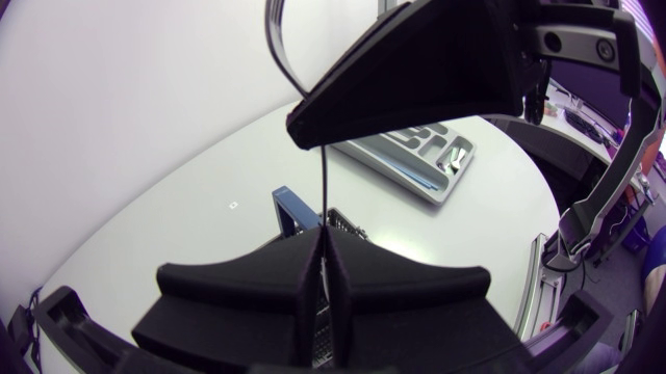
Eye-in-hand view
I'd like to know the distance between the surface at (x=173, y=165) and the surface at (x=353, y=25). (in inches)
38.3
I'd like to know the distance between the surface at (x=391, y=197) and the surface at (x=430, y=180). (in inches)
4.4
I'd like to know the distance between the surface at (x=469, y=207) and the surface at (x=313, y=139). (in inches)
19.8
Range to the surface at (x=313, y=139), in inches?
3.2
I'd like the distance from the camera to the surface at (x=173, y=165). (in inches)
23.9
Does the camera see the surface at (x=233, y=233) at a greater distance than the surface at (x=353, y=25)? Reply YES or NO.
NO.
Say whether the surface at (x=430, y=180) is located less than 10 inches from the camera that shot this. Reply YES or NO.
NO.
How far into the scene is the surface at (x=469, y=207), counting from the camera, in inches?
17.7
